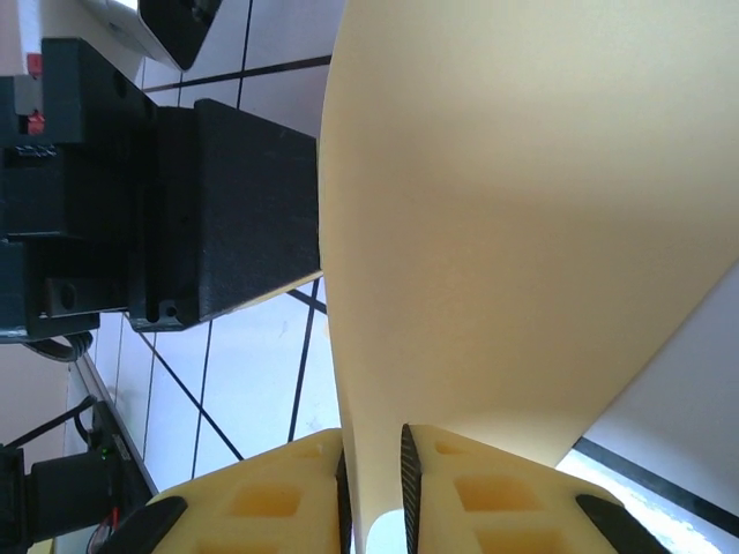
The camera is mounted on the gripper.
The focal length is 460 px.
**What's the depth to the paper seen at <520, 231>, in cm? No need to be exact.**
12 cm

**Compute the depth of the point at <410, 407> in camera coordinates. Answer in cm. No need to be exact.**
14 cm

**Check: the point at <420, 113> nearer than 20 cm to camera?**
yes

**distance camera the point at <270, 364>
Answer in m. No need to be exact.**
0.22 m

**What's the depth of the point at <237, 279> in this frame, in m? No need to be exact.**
0.12 m

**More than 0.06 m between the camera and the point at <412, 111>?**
yes

